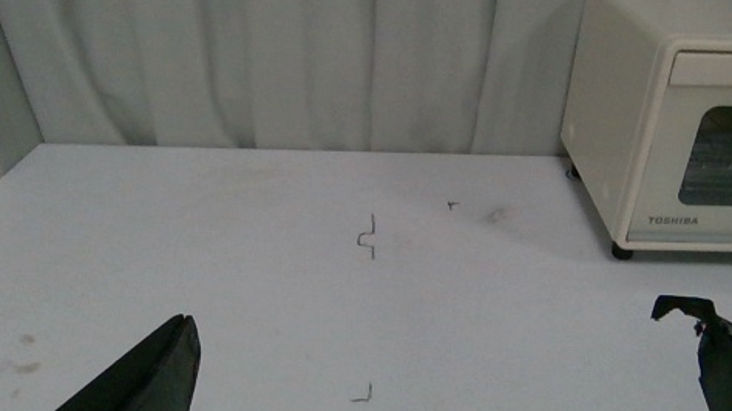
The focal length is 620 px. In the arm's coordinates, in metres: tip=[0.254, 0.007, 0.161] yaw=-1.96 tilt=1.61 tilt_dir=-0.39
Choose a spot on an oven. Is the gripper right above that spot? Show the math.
Oven: pixel (721, 112)
Where the gripper would land: below the image
Gap right in the image ~ 0.245 m
Gap up in the image ~ 0.343 m
Image right, in the arm's axes = (cos(yaw), sin(yaw)) = (cos(-1.96), sin(-1.96)) = (-0.379, -0.925)
Image up, in the arm's axes = (-sin(yaw), cos(yaw)) = (0.925, -0.379)
Move = gap right * image right + gap up * image up = 0.245 * (-0.379, -0.925) + 0.343 * (0.925, -0.379) = (0.224, -0.357) m
Goal = tip + move = (0.254, 0.007) + (0.224, -0.357) = (0.478, -0.350) m
Length of the move = sqrt(0.224**2 + (-0.357)**2) = 0.421 m
Lined up (within 0.02 m)? 0.421 >= 0.02, so no
